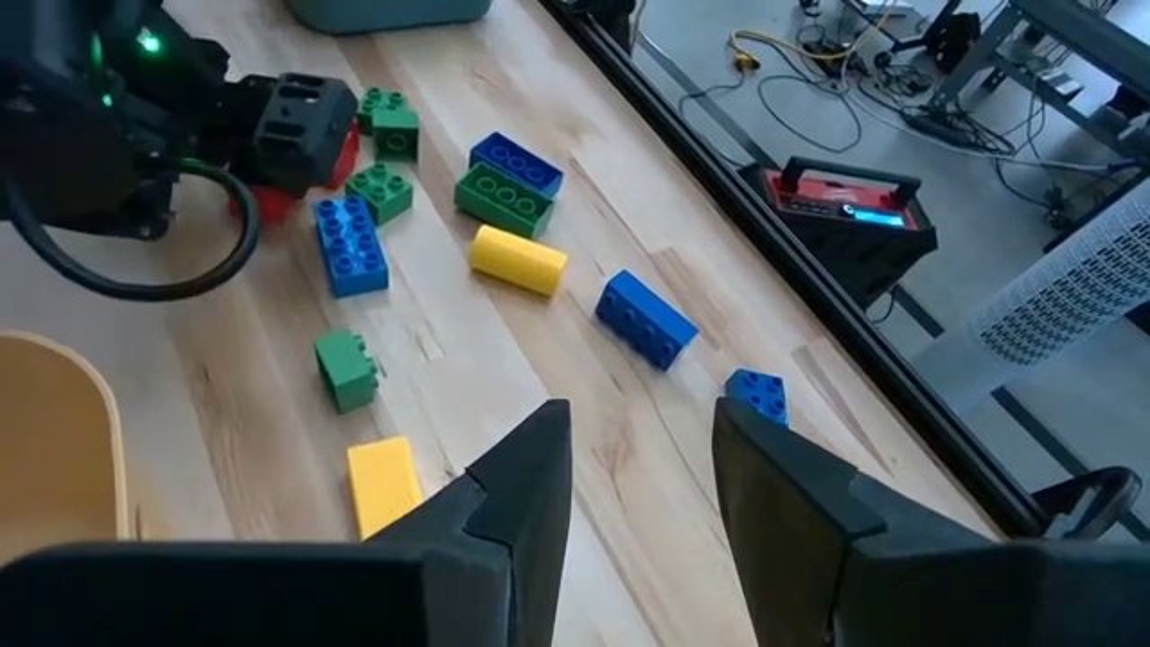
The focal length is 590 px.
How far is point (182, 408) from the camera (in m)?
0.30
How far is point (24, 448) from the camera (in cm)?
20.9
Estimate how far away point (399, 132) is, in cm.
42.1
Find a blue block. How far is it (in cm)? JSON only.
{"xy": [633, 311], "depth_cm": 37.3}
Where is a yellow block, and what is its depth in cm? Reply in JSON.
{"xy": [521, 261], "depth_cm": 37.9}
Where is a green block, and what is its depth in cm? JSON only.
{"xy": [500, 200], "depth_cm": 40.8}
